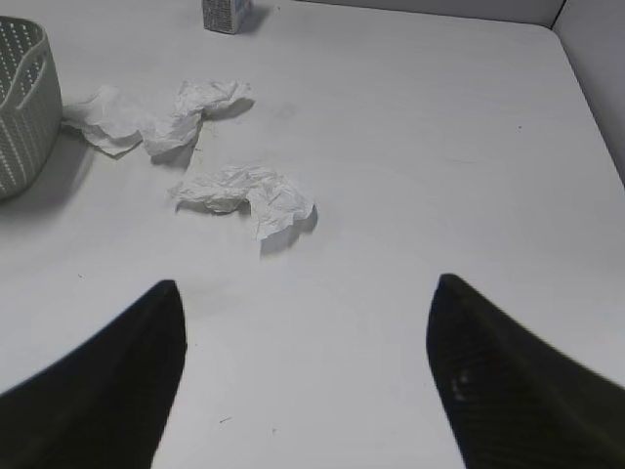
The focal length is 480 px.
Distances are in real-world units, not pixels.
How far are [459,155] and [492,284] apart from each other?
14.3cm

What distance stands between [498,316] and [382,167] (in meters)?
0.357

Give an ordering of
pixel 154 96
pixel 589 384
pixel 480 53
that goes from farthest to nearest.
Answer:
1. pixel 480 53
2. pixel 154 96
3. pixel 589 384

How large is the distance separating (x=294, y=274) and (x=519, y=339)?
287 mm

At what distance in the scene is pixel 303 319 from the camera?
0.345 metres

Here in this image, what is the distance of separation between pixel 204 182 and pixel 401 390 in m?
0.233

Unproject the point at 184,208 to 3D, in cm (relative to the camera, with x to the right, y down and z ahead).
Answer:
(-11.1, -0.7, 40.8)

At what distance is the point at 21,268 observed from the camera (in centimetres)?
36.6

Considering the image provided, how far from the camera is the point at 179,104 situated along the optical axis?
484 mm

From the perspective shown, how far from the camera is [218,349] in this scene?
0.329 metres

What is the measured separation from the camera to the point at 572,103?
0.517m

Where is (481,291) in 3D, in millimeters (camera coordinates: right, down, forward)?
(127, 57, 365)

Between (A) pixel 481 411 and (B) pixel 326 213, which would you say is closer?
(A) pixel 481 411

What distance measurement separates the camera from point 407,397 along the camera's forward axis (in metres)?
0.312

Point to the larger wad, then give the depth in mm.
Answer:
(249,193), 395 mm

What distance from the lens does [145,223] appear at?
1.302 ft

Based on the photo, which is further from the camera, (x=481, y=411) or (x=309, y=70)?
(x=309, y=70)

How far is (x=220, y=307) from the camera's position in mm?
349
